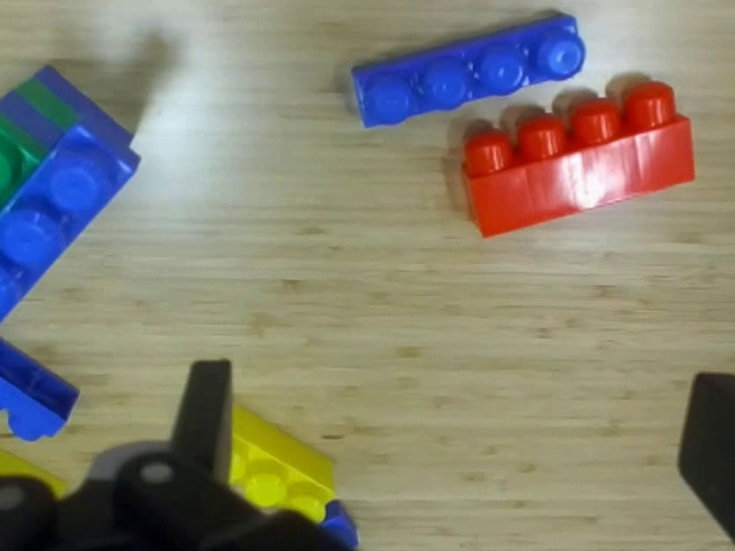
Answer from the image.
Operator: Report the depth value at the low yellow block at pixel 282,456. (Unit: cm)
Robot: 55.0 centimeters
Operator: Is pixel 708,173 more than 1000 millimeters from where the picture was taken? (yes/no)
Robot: no
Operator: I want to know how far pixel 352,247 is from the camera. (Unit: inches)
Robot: 20.9 inches
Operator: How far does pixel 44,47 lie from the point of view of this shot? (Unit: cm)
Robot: 46.1 centimeters
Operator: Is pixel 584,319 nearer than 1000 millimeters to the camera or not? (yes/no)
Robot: yes
